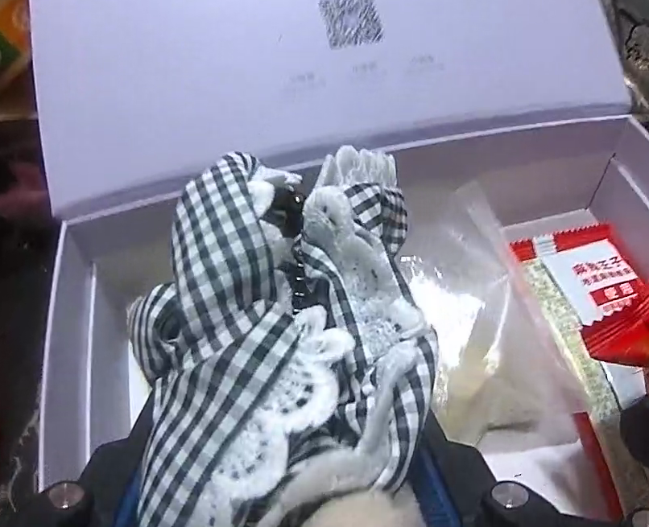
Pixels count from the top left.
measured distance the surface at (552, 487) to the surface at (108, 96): 19.6 cm
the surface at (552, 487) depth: 13.9 cm
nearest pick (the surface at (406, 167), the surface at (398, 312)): the surface at (398, 312)
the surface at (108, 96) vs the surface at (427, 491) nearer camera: the surface at (427, 491)
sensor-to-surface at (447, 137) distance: 15.8 cm
